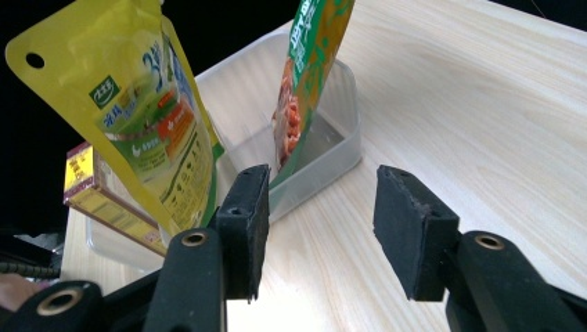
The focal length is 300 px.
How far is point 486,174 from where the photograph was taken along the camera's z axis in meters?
0.243

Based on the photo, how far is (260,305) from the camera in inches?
9.57

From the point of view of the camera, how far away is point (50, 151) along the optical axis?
0.957m

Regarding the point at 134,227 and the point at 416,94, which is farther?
the point at 416,94

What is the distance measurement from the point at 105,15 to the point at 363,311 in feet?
0.809

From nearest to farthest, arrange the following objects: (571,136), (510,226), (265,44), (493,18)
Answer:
(510,226) → (571,136) → (265,44) → (493,18)

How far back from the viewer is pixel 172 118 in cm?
22.2

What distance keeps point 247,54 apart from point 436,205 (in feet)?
0.917

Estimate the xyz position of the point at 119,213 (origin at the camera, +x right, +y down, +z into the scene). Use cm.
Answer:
(-12.8, 3.5, 22.1)

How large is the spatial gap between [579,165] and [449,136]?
3.60 inches

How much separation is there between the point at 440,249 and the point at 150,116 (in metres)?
0.185

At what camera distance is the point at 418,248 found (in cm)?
7.3

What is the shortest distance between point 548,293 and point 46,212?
4.619 ft

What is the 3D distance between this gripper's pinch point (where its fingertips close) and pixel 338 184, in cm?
17.7

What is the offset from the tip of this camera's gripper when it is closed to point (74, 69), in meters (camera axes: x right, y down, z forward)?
(-0.112, -0.052, 0.029)

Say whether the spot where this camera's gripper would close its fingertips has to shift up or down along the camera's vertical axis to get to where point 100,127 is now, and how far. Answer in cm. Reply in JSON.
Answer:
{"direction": "up", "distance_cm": 2.6}

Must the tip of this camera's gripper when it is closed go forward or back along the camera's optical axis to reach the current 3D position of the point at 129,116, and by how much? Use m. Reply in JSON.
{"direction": "forward", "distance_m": 0.062}

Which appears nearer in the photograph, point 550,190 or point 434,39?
point 550,190

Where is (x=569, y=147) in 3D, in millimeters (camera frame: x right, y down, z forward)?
(216, -15, 233)

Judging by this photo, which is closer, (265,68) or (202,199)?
(202,199)

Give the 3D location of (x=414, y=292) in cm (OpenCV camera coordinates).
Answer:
(3.1, 3.2, 7.7)

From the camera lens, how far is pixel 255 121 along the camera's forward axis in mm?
358

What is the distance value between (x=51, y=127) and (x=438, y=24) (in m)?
1.070

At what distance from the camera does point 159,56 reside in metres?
0.206

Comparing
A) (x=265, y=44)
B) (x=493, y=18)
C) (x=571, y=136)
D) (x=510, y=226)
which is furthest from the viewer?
(x=493, y=18)

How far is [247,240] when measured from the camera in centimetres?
7.2

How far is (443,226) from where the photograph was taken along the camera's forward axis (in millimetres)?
70
